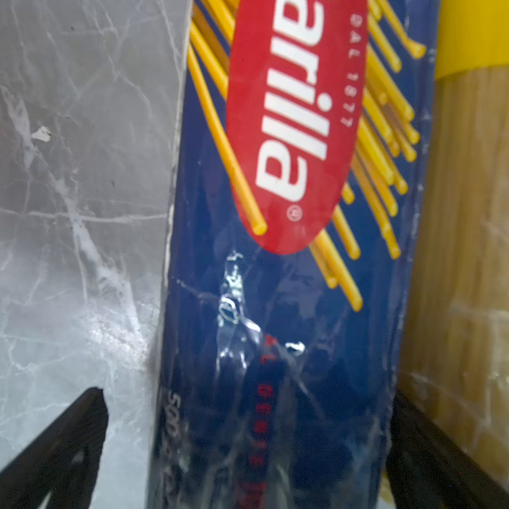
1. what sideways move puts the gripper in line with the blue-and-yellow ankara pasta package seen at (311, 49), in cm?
1.5 cm right
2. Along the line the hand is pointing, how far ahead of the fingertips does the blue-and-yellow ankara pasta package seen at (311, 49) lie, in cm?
2.2 cm
